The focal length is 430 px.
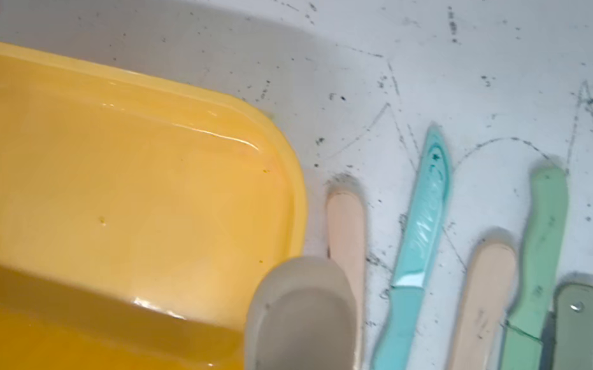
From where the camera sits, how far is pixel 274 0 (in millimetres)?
249

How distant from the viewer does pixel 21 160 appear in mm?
262

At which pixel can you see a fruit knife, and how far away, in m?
(301, 348), 0.087 m

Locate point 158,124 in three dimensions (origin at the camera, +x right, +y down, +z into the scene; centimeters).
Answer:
(-8.3, -3.5, 25.5)

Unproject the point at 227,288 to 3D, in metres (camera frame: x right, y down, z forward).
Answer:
(-0.041, 0.057, 0.257)

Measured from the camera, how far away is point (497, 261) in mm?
239

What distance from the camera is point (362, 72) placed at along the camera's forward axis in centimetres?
24.8

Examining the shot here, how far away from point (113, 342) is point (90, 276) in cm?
3.9

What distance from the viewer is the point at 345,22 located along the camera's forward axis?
247 millimetres

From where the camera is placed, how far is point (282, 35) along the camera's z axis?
249 mm

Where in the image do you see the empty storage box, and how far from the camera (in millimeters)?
(65,157), 260 millimeters

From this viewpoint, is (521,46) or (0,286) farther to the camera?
(0,286)

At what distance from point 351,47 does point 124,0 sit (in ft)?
0.462

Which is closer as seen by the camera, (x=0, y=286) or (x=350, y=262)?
(x=350, y=262)

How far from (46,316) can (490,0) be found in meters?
0.317

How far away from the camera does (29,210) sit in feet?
0.864

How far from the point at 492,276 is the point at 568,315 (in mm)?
46

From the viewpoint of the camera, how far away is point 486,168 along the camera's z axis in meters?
0.246
